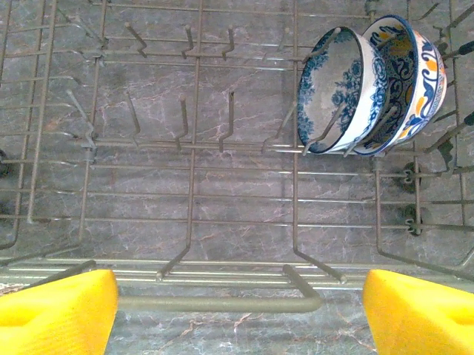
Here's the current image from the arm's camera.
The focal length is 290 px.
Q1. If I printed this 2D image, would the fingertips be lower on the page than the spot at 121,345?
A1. No.

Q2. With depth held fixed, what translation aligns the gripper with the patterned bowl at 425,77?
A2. Right: 13.7 cm, up: 4.5 cm.

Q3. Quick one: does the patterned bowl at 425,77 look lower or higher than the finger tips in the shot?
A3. Higher.

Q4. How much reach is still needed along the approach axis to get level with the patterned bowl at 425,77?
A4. About 15.5 cm.

